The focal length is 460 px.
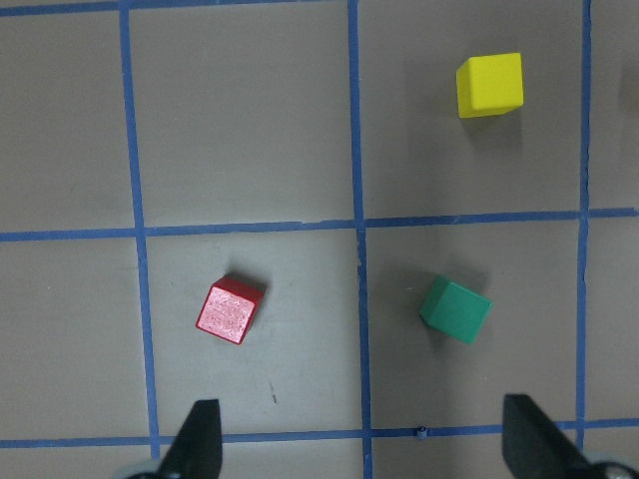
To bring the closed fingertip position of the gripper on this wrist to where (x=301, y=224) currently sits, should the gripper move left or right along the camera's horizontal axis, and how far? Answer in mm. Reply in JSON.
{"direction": "left", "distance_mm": 35}

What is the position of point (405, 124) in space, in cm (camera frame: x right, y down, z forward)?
(8.0, -11.2, 45.2)

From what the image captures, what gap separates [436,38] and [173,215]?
30.9 cm

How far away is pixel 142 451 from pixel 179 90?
380 mm

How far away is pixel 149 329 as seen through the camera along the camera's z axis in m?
0.478

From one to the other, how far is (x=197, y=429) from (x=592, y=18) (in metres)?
0.502

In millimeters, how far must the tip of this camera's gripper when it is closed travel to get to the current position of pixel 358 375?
338

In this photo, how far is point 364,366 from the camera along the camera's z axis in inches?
19.08

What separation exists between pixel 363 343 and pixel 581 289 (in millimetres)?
231

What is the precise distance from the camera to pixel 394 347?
1.581ft

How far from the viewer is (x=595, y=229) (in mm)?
467

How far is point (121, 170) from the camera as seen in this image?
0.456 meters

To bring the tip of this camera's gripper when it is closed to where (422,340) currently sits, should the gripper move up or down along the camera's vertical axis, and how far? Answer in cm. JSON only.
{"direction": "down", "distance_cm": 4.8}

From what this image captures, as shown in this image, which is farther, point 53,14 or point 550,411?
point 550,411

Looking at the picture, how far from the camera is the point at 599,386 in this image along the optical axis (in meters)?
0.490

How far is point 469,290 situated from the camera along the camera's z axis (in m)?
0.428

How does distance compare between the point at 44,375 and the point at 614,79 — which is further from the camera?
the point at 44,375

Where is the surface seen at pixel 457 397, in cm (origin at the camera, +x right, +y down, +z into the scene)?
(14.2, 16.9, 49.0)

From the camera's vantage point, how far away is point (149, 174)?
17.98 inches

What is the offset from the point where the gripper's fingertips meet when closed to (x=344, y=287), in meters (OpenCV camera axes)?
(0.010, -0.008, 0.313)

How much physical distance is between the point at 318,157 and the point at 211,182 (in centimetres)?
10.9

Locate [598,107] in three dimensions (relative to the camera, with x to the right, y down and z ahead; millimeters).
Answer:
(269, -129, 451)

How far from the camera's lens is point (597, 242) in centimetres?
46.9

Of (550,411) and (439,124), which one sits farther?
(550,411)

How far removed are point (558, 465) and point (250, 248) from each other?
1.257ft
